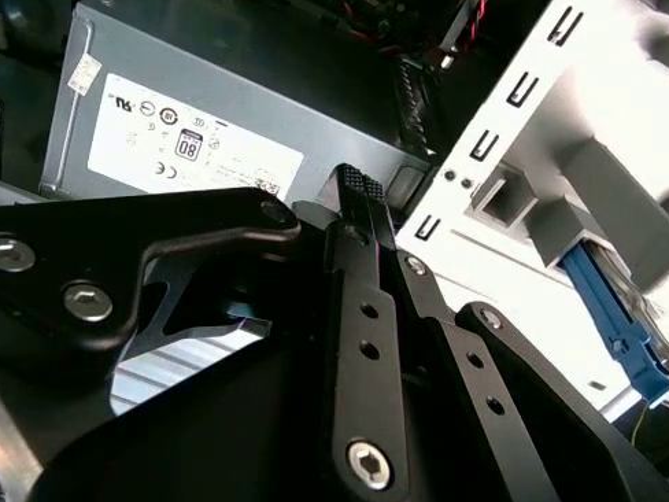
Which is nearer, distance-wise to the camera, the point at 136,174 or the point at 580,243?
the point at 136,174

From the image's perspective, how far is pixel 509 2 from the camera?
0.578ft

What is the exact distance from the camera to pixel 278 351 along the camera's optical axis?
8.8 cm

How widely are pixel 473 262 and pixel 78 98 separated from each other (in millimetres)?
315

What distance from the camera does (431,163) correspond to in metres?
0.210

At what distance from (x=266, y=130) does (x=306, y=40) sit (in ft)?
0.295

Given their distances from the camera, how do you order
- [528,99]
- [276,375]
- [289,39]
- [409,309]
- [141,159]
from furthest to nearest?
[289,39] → [141,159] → [528,99] → [409,309] → [276,375]

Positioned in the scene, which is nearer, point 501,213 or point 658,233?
point 658,233

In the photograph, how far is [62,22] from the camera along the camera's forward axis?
32.5cm

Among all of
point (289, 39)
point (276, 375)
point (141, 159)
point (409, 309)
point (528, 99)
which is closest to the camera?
point (276, 375)

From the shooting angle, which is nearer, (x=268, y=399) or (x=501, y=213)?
(x=268, y=399)

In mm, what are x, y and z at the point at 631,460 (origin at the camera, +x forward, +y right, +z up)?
(88, 47, -33)

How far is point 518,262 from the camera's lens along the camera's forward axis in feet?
1.411

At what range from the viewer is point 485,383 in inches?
3.45

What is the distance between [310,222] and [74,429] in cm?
7.2

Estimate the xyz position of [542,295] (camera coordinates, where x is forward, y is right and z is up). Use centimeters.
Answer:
(44.5, 16.9, -3.6)

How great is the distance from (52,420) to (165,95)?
0.156 m

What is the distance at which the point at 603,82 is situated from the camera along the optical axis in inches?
13.45

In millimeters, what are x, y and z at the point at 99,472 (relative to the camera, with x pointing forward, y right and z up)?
(58, -25, -24)

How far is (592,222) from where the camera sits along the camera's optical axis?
0.374 m

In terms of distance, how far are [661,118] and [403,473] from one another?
37.1 centimetres

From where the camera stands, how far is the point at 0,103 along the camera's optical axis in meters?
0.206
